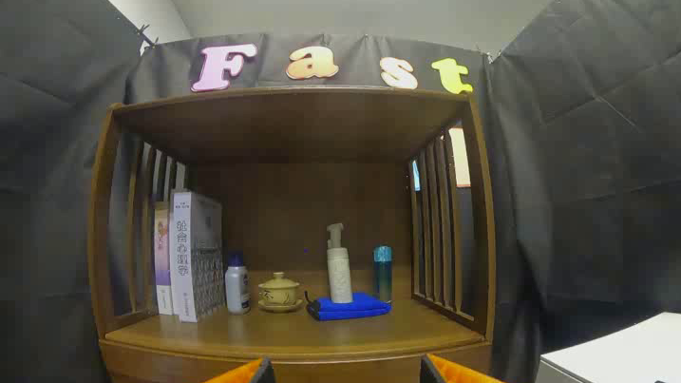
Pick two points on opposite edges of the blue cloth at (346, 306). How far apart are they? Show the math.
Real size ≈ 13.4 cm
Edges: (310, 310), (384, 302)
Apparent size = √((384 − 310)² + (310 − 302)²) = 74 px
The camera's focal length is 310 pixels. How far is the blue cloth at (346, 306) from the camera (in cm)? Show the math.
Distance from the camera = focal length × real size / apparent size = 310 × 13.4 / 74 = 56.1 cm
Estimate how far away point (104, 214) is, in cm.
34.0
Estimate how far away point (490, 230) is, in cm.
36.8
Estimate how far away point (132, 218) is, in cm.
43.4
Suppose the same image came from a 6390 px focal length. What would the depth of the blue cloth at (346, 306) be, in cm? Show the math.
Distance from the camera = focal length × real size / apparent size = 6390 × 13.4 / 74 = 1157.1 cm
